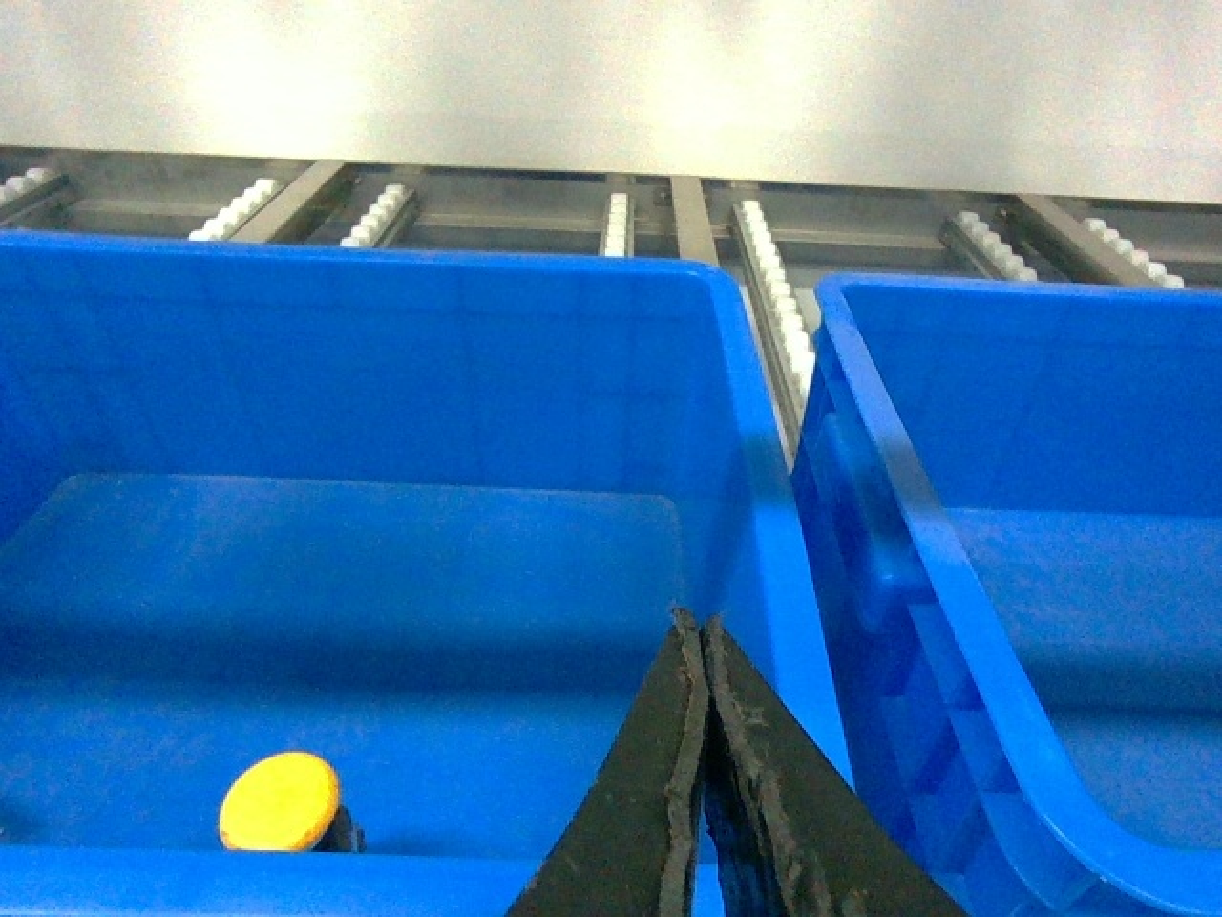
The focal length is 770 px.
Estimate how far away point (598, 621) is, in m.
0.426
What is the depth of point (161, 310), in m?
0.414
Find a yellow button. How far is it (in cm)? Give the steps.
Location: (281, 803)
Edge pixels: (224, 801), (338, 801)
Apparent size = 338 - 224 = 114 px
True size ≈ 3.8 cm
Depth = focal length * true size / apparent size = 770 * 3.8 / 114 = 25.7 cm
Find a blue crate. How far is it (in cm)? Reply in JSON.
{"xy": [1007, 476], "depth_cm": 49.6}
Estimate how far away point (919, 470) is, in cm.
29.1
